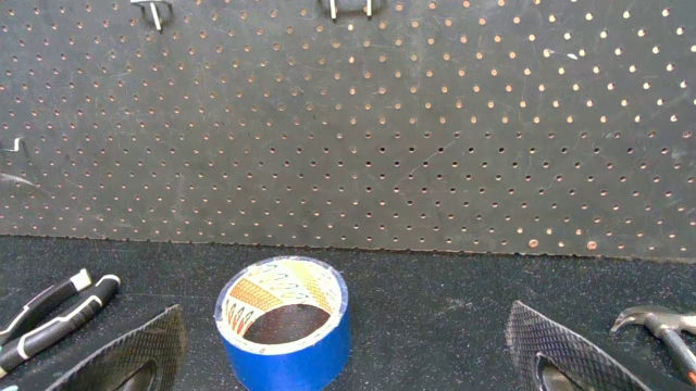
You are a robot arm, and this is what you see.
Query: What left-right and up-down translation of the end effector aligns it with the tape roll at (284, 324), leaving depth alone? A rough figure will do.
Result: For the TCP to aim directly at the tape roll at (284, 324), the required in-plane correction is 53 millimetres to the left and 153 millimetres down.
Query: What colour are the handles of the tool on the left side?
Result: Black and white
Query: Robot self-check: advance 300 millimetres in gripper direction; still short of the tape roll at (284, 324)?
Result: nope
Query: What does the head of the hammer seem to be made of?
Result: The hammer's head seems to be made of metal.
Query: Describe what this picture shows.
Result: A roll of blue tape stands on a dark speckled surface in front of a dark pegboard, with a black-and-white handled tool on the left, a hammer on the right and two gripper fingers at the bottom.
